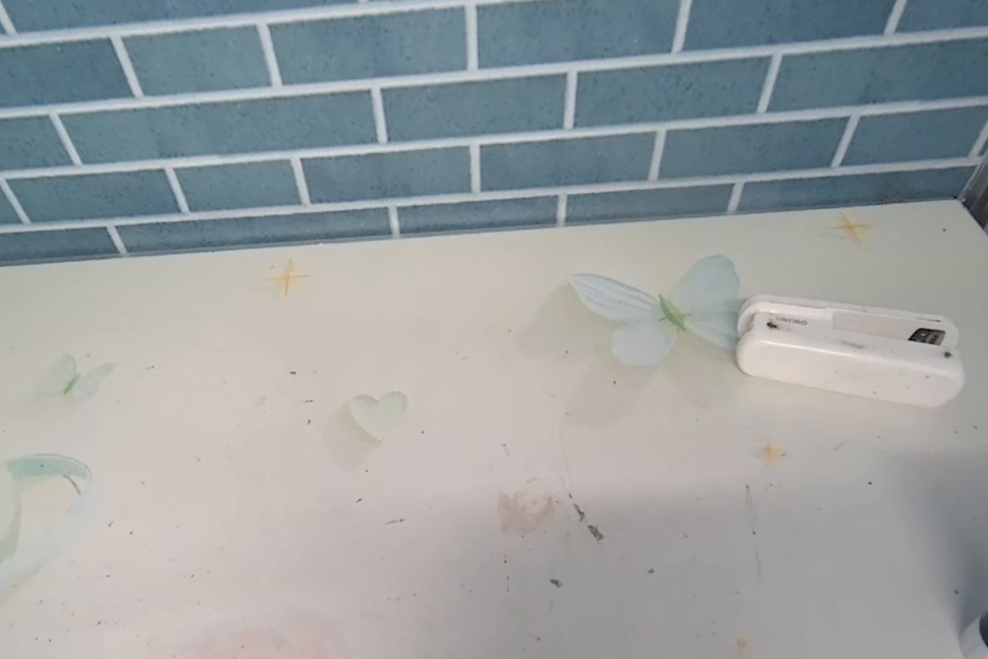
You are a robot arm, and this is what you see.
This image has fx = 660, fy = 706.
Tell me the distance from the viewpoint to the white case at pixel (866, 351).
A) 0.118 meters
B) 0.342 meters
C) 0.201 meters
B)
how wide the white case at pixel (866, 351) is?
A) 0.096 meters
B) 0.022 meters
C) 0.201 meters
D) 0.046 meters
D)
